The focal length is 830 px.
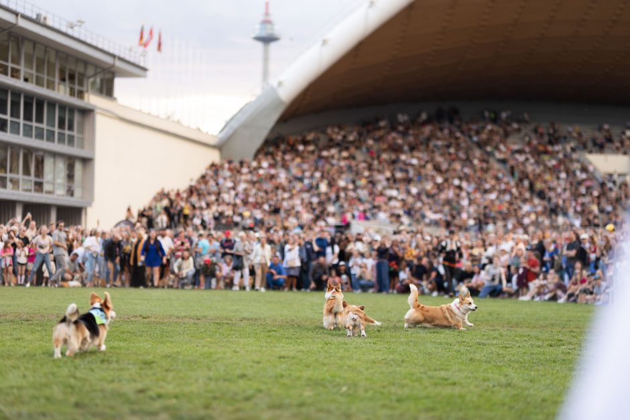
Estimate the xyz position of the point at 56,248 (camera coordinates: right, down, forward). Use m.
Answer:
(-7.13, 1.07, 22.91)

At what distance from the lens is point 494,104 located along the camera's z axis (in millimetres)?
61219

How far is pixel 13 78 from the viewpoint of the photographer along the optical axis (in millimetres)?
31859

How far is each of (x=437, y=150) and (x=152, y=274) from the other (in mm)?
29703

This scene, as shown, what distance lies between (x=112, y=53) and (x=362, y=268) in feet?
60.2

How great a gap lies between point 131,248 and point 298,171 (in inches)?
845

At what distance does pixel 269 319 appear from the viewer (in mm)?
13875

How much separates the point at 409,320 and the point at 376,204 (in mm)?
29887

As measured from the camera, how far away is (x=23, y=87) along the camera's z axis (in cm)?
3234

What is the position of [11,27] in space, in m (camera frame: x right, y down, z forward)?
(-11.43, -6.90, 31.27)

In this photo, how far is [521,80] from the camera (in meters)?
56.8

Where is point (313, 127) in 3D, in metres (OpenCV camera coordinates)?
(-0.11, -5.48, 55.16)

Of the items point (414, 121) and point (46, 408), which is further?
point (414, 121)

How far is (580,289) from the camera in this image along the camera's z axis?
21562mm

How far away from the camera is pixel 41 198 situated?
111 ft

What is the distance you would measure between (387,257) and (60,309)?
1262 cm

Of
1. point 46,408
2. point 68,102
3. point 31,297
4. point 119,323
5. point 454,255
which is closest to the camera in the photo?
point 46,408

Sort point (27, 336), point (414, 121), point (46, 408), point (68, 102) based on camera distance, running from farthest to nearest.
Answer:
1. point (414, 121)
2. point (68, 102)
3. point (27, 336)
4. point (46, 408)

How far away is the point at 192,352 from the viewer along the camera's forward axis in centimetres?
904

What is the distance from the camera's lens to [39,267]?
23.5 m

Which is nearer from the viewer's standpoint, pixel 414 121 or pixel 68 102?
pixel 68 102

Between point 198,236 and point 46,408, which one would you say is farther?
point 198,236

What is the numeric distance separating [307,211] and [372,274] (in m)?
15.2
